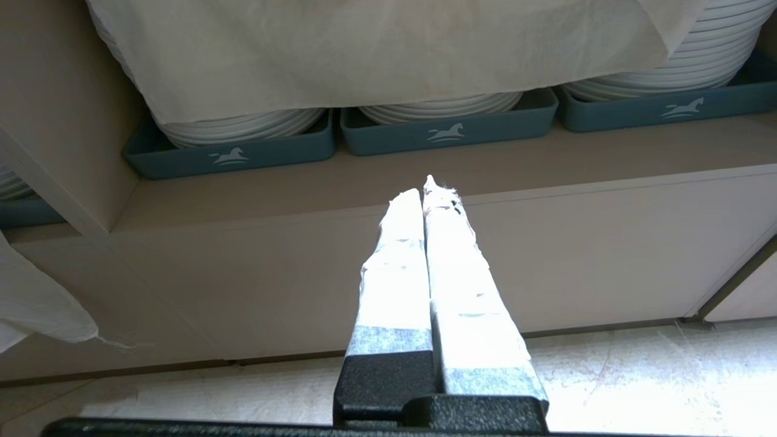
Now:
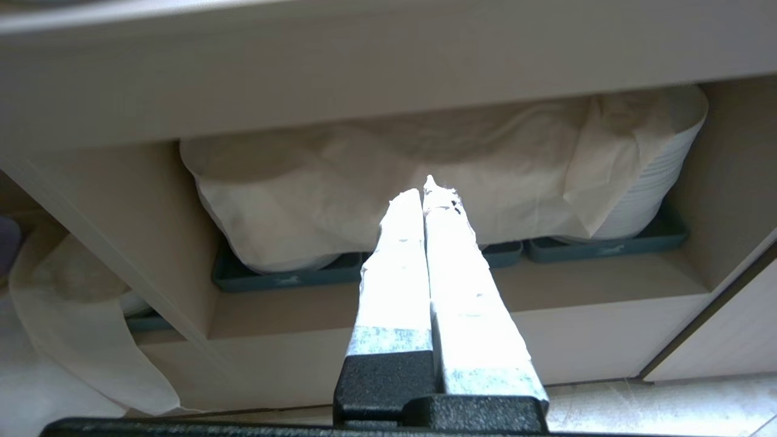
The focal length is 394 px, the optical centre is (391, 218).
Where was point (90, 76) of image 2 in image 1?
out of view
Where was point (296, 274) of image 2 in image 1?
[239, 146]
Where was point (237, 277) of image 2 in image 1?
[156, 151]
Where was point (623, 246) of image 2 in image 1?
[702, 100]
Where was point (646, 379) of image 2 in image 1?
[706, 318]
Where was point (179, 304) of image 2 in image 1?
[53, 164]
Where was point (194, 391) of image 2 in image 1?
[117, 329]
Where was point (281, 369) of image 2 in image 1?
[226, 292]
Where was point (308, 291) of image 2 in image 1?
[258, 175]
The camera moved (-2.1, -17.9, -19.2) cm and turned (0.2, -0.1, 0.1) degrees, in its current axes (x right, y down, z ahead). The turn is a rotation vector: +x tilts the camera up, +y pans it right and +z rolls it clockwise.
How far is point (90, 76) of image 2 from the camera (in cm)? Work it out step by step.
Same point in image 1: out of view, so can't triangulate
Estimated depth ~ 28.1 cm
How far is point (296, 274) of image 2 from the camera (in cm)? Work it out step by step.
Same point in image 1: (239, 146)
Lens distortion: small
Without the rotation = (239, 146) rotated by (-0.2, 0.1, -0.1) degrees = (240, 148)
Shift in y = 148 - 274 = -126 px
Pixels from centre = 148 - 218 = -70 px
Depth = (focal length * move down - pixels from centre * move ahead) / shift = (394 * (-17.9) - (-70) * (-19.2)) / (-126) = (-7052.6 - 1344) / (-126) = -8396.6 / (-126) = 66.6 cm
